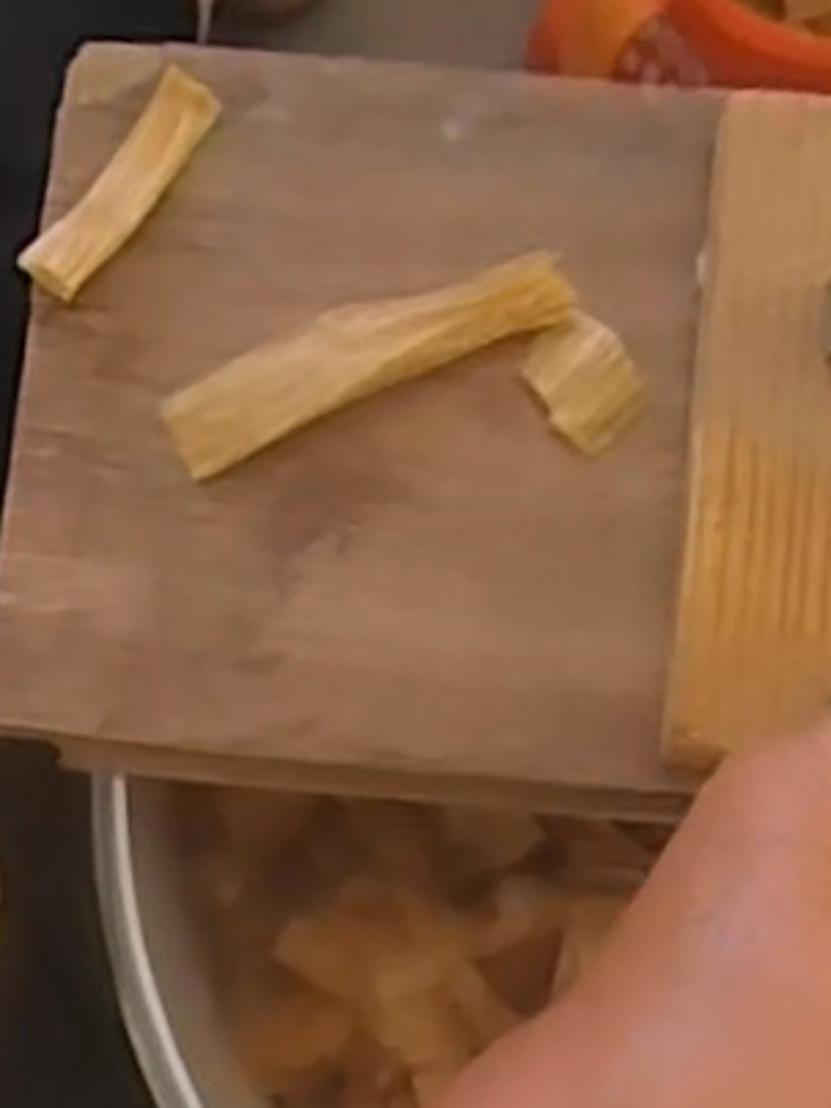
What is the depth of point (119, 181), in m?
0.374
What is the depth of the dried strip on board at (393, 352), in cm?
37.1
